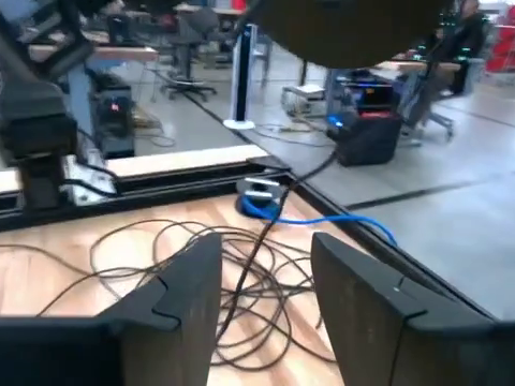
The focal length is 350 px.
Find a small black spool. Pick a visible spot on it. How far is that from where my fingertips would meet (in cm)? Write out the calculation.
Where the fingertips would meet: pixel (269, 249), depth ~ 10.9 cm
Small black spool: pixel (260, 189), depth ~ 51.5 cm
Ahead = object depth - fingertip depth = 51.5 - 10.9 = 40.6 cm
Right of the fingertips ~ 2.6 cm
Down from the fingertips ~ -2.0 cm
Straight-line distance = sqrt(ahead**2 + right**2 + down**2) = sqrt(40.6**2 + 2.6**2 + (-2.0)**2) = 40.7 cm
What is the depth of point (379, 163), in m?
2.827
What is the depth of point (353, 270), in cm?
7.6
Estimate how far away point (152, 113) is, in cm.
363.3
